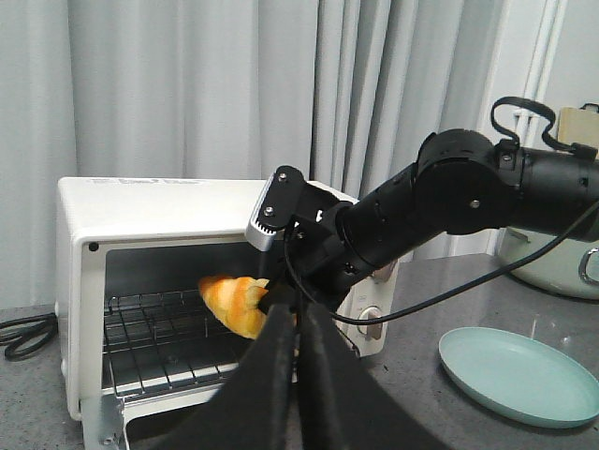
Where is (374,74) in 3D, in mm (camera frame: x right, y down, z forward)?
(133, -233, 819)

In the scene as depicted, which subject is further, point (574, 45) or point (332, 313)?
point (574, 45)

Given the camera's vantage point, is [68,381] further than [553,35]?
No

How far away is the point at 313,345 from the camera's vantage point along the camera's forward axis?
9.0 centimetres

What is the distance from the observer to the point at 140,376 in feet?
1.500

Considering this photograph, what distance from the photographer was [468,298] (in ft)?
2.794

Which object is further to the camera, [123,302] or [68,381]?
[123,302]

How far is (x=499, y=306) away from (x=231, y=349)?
53.4 cm

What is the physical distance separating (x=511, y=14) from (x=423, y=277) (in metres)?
0.576

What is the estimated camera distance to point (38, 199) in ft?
2.009

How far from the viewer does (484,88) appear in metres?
0.998

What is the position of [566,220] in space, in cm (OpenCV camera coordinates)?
(16.9, 0.9, 29.6)

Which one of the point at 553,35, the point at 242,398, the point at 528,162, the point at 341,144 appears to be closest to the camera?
the point at 242,398

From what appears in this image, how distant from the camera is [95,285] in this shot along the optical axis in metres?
0.393

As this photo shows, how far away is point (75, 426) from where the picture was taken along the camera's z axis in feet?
1.450

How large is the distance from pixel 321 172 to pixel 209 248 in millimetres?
320

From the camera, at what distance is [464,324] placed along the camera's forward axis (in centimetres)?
74.7

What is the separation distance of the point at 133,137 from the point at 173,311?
25.4 centimetres

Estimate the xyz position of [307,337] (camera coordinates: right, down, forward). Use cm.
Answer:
(0.2, 2.7, 9.3)

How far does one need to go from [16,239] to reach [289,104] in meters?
0.453

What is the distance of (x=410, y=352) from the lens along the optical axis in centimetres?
64.6

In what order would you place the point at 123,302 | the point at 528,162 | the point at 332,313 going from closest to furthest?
the point at 528,162, the point at 332,313, the point at 123,302

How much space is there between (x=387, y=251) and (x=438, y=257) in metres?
0.749
